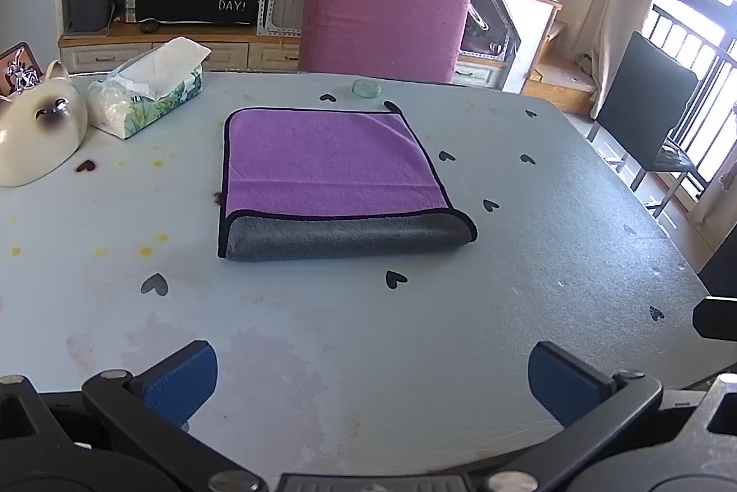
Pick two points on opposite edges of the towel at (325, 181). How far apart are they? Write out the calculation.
Physical span: about 30.0 cm
Edges: (221, 185), (439, 177)
Apparent span = sqrt((439 - 221)^2 + (185 - 177)^2) = 218 px
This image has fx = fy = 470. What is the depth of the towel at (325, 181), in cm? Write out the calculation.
Depth = focal length * physical span / apparent span = 470 * 30.0 / 218 = 64.7 cm
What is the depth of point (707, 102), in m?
2.245
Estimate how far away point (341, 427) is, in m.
0.383
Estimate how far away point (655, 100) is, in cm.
161.4
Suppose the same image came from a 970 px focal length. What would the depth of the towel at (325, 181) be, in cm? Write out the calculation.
Depth = focal length * physical span / apparent span = 970 * 30.0 / 218 = 133.5 cm
